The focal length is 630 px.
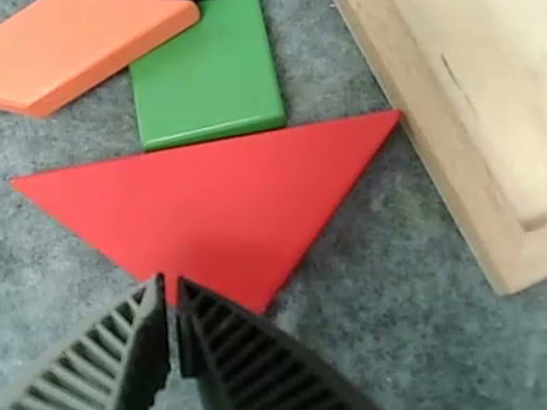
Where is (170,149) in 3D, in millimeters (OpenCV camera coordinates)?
(-25, -14, 154)

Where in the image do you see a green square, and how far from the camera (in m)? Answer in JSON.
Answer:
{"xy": [208, 70], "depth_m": 0.161}

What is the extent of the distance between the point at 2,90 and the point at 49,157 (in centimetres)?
2.0

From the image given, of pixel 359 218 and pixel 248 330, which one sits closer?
pixel 248 330

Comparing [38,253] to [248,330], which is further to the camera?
[38,253]

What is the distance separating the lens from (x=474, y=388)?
14.7cm

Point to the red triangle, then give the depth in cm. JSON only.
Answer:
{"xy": [211, 197], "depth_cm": 15.0}

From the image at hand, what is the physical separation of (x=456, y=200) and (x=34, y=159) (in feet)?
0.351

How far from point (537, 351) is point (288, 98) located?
0.085m

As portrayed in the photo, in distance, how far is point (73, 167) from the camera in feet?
0.507

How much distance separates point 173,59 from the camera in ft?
0.533

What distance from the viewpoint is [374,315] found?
0.497ft

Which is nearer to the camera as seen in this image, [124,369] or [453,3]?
[124,369]

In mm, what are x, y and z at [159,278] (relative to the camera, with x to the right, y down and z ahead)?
(-23, 15, 129)

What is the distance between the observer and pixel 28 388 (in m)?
0.093

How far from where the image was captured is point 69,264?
15.8 centimetres

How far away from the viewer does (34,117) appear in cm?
16.8

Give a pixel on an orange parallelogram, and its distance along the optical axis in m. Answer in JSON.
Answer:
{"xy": [58, 47], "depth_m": 0.160}

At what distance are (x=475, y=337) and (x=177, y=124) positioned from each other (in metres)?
0.087

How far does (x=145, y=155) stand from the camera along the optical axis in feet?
0.506
